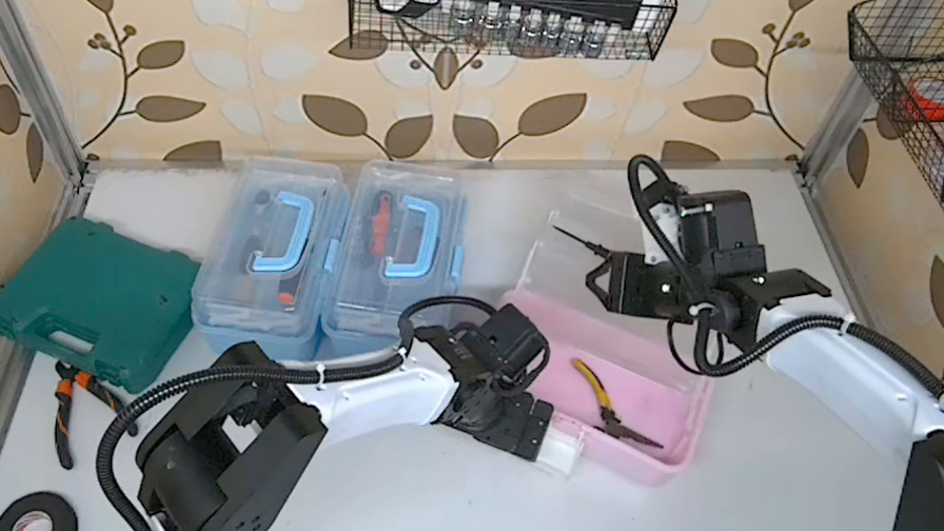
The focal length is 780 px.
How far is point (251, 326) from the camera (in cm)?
94.5
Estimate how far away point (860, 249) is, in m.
1.170
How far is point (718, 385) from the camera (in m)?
0.904
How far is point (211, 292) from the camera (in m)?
0.955
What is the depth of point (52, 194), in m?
1.251
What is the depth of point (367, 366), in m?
0.605
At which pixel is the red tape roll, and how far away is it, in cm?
(926, 98), 82.0 cm
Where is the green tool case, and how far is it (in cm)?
(118, 305), 100.4 cm
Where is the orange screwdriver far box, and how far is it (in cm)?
(379, 223), 105.8 cm
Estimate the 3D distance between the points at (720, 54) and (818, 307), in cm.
59.4
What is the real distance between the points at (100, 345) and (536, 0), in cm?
66.9
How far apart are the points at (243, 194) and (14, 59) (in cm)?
37.6
